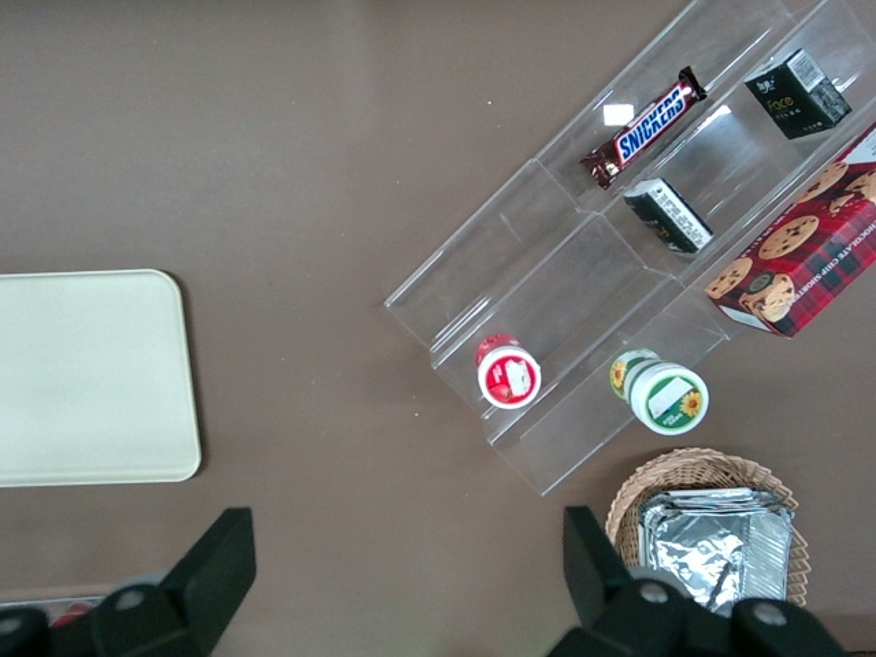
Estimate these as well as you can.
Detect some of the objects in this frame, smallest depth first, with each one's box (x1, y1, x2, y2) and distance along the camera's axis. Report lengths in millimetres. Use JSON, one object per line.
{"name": "white green-lidded container", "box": [612, 349, 709, 435], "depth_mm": 382}
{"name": "red white small cup", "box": [475, 334, 542, 409], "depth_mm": 420}
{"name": "small black box", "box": [624, 178, 713, 253], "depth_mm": 461}
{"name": "brown chocolate bar", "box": [580, 67, 706, 189], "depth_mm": 502}
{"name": "clear acrylic tray", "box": [386, 0, 876, 493], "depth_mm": 603}
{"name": "round wicker basket", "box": [606, 448, 810, 606], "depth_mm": 628}

